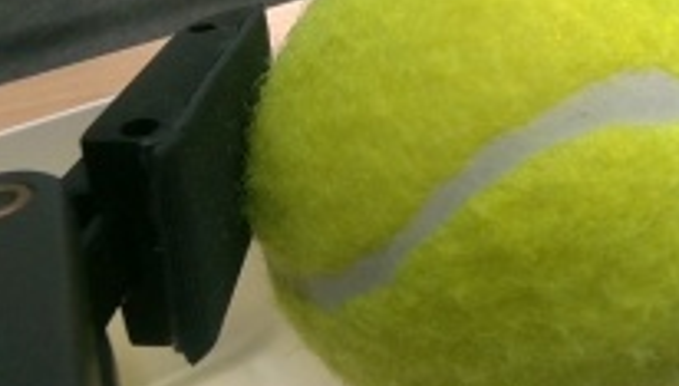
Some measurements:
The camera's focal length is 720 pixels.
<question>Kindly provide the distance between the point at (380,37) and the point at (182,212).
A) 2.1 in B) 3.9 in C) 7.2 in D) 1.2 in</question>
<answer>D)</answer>
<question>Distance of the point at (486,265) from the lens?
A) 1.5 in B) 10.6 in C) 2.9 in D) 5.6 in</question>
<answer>C)</answer>
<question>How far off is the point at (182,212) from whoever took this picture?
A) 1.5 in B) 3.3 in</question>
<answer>B)</answer>
